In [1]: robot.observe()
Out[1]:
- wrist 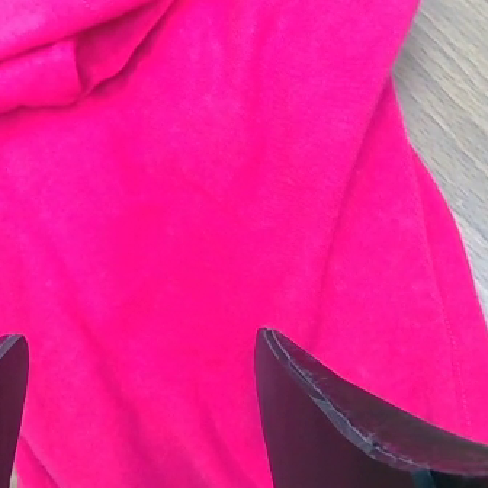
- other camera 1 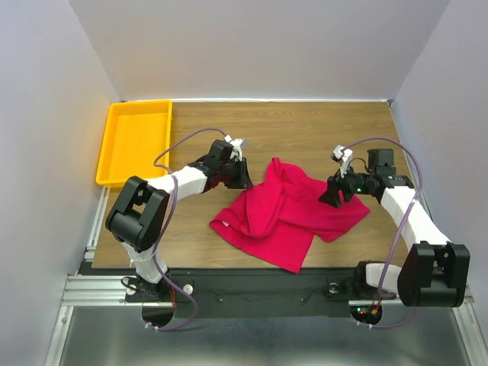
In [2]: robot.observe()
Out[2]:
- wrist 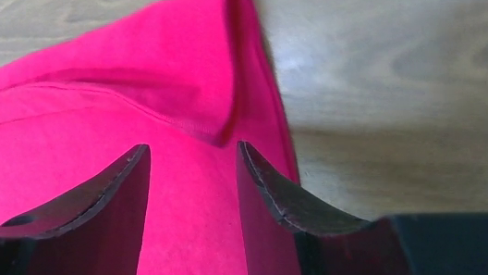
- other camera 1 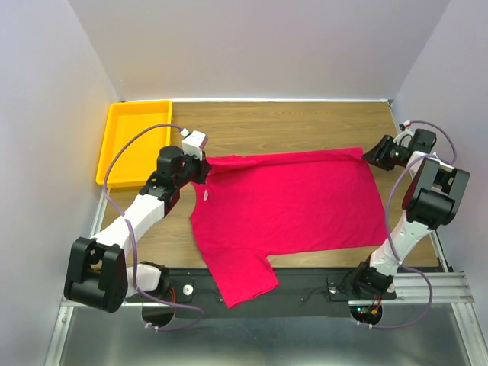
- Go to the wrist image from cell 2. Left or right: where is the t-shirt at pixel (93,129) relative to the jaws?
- Relative to my fingers, the t-shirt at pixel (93,129) is on my left.
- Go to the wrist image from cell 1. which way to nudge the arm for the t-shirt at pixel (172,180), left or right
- Compared with the jaws, the t-shirt at pixel (172,180) is off to the right.
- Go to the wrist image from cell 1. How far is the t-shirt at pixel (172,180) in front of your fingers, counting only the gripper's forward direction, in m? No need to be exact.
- The gripper's remaining advance to be level with the t-shirt at pixel (172,180) is 0.11 m.
